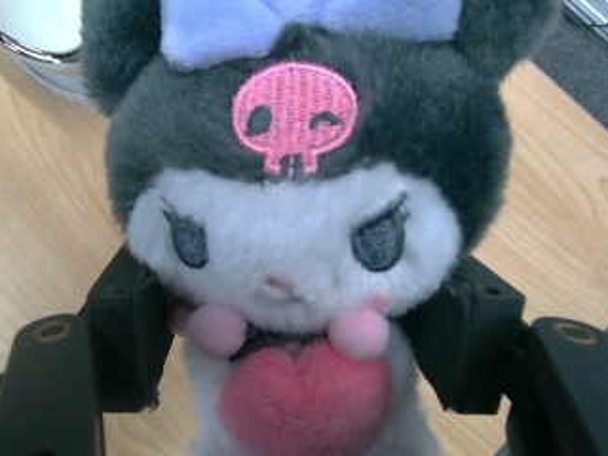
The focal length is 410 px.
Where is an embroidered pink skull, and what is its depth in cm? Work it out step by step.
Pixel: (295, 114)
Opposite edges: (256, 151), (334, 70)
Span in pixels = √((334 - 256)² + (151 - 70)²) = 112 px
Real span ≈ 1.6 cm
Distance = focal length × real span / span in pixels = 410 × 1.6 / 112 = 5.9 cm
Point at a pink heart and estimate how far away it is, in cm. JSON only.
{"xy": [304, 399], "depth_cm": 7.0}
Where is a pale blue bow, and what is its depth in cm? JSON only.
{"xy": [238, 25], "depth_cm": 6.0}
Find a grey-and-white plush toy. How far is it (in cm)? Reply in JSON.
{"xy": [291, 236], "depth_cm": 6.7}
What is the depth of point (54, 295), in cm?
27.5
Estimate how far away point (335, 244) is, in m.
0.067
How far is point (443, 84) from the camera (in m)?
0.061
